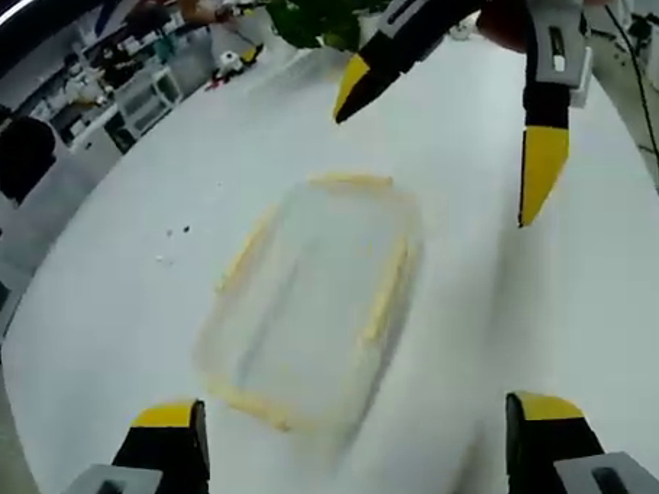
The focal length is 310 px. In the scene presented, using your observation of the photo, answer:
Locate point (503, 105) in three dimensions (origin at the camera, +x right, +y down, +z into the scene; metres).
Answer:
(0.258, -0.220, 0.377)

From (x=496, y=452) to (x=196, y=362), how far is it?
0.256 meters

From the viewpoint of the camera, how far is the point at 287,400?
0.210 metres

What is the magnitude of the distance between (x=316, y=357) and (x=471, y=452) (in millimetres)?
135

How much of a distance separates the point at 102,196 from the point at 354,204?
2.267 feet

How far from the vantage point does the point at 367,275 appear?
260mm

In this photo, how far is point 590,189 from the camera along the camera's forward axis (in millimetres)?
243

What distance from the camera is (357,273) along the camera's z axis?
26.6cm

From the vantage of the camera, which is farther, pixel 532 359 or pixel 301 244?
pixel 301 244

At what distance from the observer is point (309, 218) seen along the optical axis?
1.069ft

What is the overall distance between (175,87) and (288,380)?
2954mm

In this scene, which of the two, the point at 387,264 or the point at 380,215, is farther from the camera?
the point at 380,215

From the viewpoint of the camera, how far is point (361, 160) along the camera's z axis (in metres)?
0.367

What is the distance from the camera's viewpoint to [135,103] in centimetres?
213.4

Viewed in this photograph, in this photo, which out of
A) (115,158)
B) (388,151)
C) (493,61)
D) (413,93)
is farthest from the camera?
(115,158)

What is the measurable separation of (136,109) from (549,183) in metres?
3.024

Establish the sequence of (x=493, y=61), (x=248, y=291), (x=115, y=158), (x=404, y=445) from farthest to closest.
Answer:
(x=115, y=158), (x=493, y=61), (x=248, y=291), (x=404, y=445)

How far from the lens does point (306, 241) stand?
0.306m

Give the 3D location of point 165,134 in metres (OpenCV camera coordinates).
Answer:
(-0.450, -0.307, 0.712)

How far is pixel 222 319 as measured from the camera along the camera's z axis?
275mm

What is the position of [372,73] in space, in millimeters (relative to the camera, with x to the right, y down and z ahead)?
(26, -115, 178)

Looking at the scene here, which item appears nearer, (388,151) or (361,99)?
(361,99)

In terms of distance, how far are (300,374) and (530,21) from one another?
27.3 centimetres
